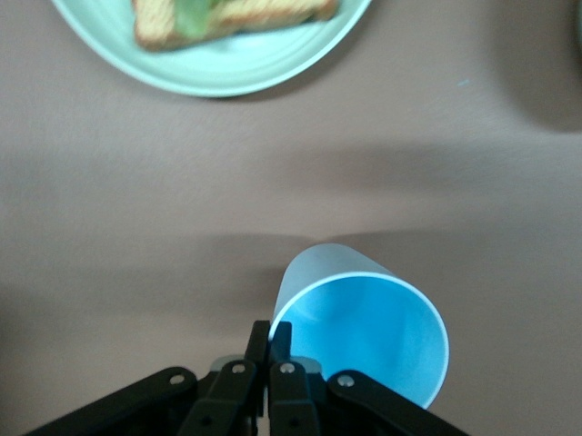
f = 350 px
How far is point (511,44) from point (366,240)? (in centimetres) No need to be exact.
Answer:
Roughly 15 centimetres.
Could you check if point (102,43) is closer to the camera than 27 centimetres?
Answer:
yes
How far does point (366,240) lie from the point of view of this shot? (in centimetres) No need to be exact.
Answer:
Roughly 24 centimetres from the viewpoint.
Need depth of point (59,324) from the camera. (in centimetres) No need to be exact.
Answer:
It's 26 centimetres away.
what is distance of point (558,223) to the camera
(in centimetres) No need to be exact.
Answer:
The camera is 24 centimetres from point (558,223).
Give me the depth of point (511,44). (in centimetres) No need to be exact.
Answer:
Somewhere near 22 centimetres.
